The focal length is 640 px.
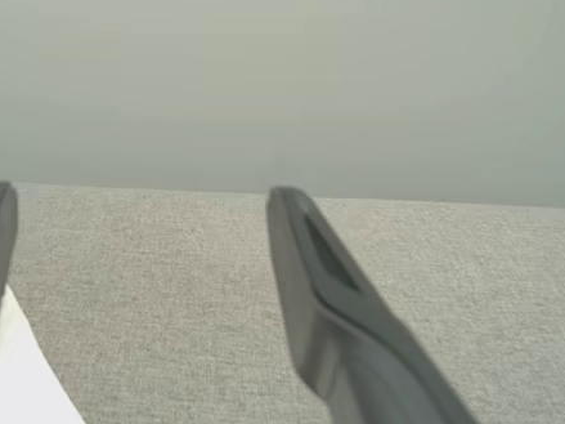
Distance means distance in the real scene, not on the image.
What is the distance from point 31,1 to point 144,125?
15.5 cm

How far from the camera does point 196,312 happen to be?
11.82 inches

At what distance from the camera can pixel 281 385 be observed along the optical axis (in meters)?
0.271

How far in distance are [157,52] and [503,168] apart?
1.061ft

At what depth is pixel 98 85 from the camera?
56.0 centimetres

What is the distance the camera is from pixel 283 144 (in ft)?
1.978

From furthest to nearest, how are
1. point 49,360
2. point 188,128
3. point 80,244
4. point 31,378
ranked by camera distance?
point 188,128 → point 80,244 → point 49,360 → point 31,378

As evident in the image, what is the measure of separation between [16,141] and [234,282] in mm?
366

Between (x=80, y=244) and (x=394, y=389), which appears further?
(x=80, y=244)

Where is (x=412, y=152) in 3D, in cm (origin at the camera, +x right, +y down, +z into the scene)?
(11.2, -5.5, 61.4)

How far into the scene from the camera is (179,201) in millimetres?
404

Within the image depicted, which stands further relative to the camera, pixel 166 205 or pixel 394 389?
pixel 166 205

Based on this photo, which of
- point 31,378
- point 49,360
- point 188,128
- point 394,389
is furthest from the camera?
point 188,128

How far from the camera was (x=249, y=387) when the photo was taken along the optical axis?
26.7cm

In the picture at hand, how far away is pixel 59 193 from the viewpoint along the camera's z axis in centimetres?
39.8

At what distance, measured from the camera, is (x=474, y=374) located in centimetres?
29.6

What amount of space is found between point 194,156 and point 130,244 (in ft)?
0.876

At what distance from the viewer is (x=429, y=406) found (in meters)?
0.076

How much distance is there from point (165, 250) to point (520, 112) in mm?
378

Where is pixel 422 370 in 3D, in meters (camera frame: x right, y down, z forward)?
(0.015, 0.018, 0.081)

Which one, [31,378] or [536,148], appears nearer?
[31,378]

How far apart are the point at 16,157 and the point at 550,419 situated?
0.498 m

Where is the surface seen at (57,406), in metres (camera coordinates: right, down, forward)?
(-0.062, 0.055, 0.174)
